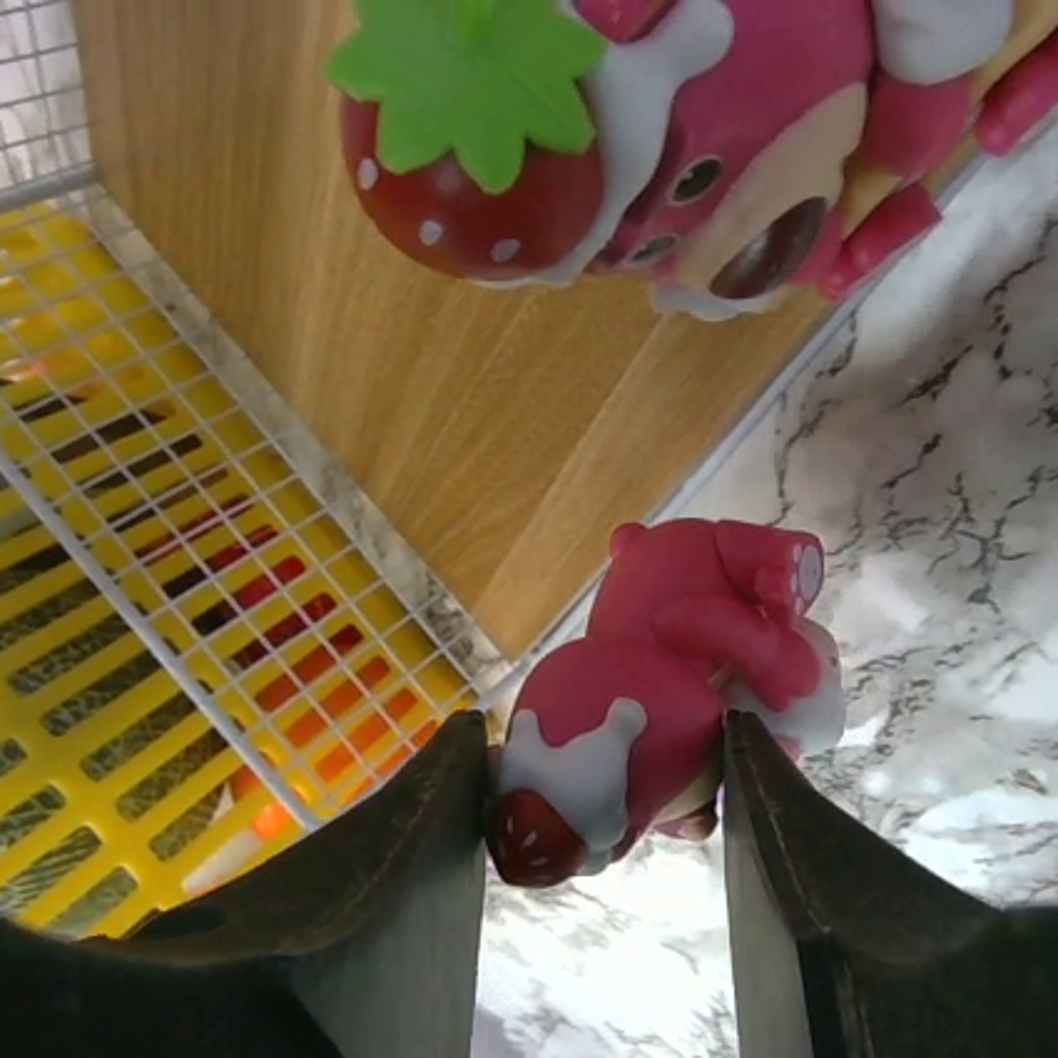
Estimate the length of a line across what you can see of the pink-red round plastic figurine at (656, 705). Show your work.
Real size ≈ 4.9 cm
Edges: (631, 525), (675, 836)
Size in the image = √((675 − 631)² + (836 − 525)²) = 314 px
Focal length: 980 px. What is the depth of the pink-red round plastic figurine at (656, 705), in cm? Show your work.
Depth = focal length × real size ÷ size in the image = 980 × 4.9 ÷ 314 = 15.3 cm
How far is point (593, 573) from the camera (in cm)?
22.6
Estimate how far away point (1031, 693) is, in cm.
17.5
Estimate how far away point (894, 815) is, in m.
0.22
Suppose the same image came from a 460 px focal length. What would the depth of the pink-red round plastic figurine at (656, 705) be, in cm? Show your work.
Depth = focal length × real size ÷ size in the image = 460 × 4.9 ÷ 314 = 7.2 cm
